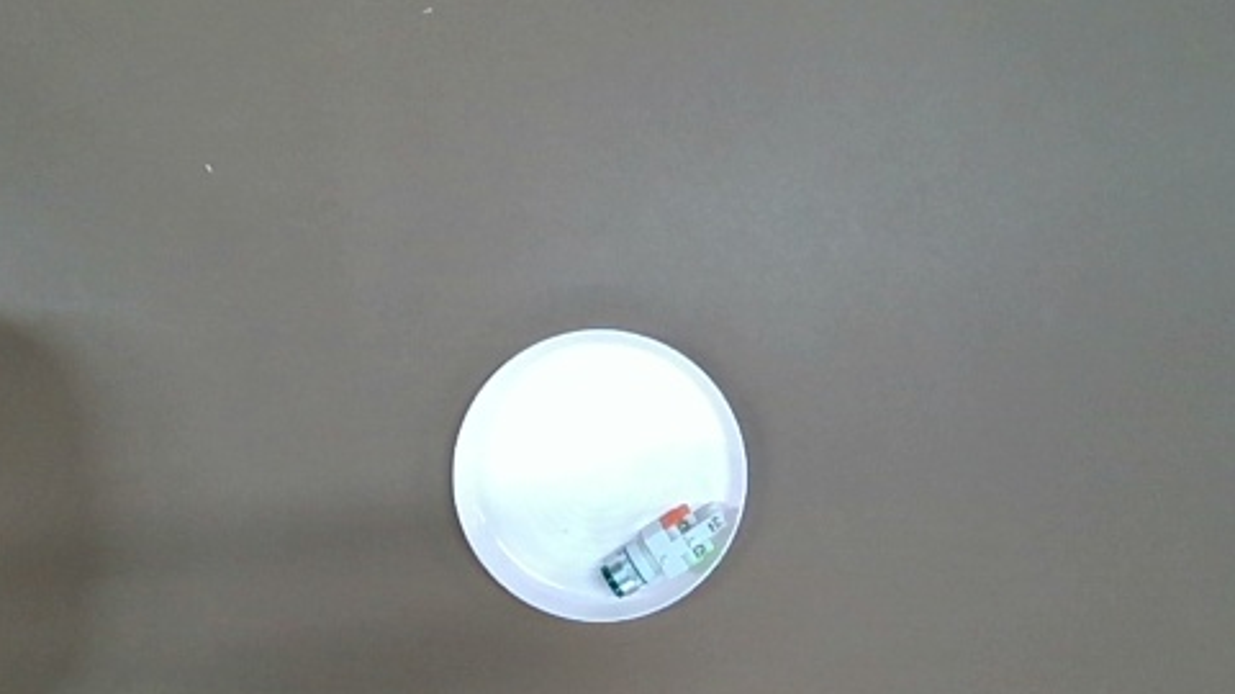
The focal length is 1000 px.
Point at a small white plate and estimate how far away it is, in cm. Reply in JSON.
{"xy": [602, 433], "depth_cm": 63.2}
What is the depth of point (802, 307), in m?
0.626
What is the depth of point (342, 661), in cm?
65.7
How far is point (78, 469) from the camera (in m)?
0.643
